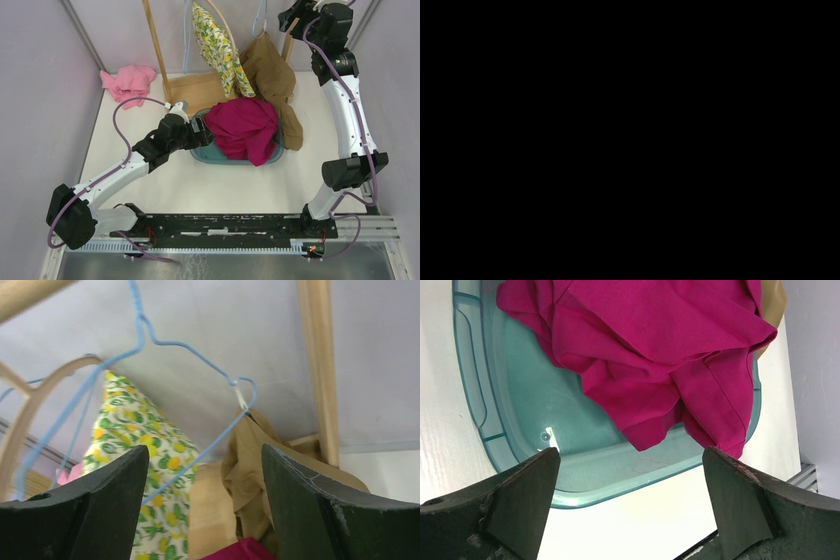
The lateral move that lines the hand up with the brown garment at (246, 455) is 6.4 cm to the right.
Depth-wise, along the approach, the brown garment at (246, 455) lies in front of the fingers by 12.8 cm.
